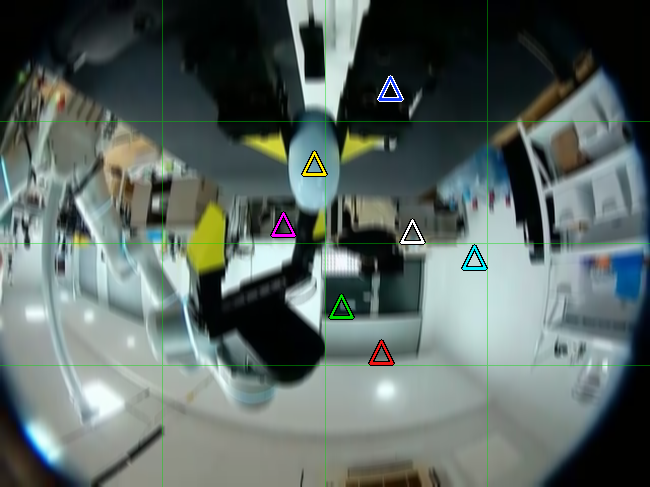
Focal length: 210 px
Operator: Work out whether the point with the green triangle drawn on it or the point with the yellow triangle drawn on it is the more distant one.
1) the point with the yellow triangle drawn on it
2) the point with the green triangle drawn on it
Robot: 2
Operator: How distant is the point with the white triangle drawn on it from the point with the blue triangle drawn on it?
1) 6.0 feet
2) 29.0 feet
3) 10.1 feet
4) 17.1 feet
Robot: 3
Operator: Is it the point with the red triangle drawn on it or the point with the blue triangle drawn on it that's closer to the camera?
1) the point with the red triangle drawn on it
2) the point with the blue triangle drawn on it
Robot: 2
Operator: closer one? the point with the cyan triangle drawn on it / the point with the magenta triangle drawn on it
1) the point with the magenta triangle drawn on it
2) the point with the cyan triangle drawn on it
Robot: 2
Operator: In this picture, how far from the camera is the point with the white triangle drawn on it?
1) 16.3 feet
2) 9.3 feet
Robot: 2
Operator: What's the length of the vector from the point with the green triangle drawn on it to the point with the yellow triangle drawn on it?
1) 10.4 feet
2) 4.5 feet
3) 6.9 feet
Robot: 1
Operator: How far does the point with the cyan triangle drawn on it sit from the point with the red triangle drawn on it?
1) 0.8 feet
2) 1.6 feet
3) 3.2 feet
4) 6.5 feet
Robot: 4
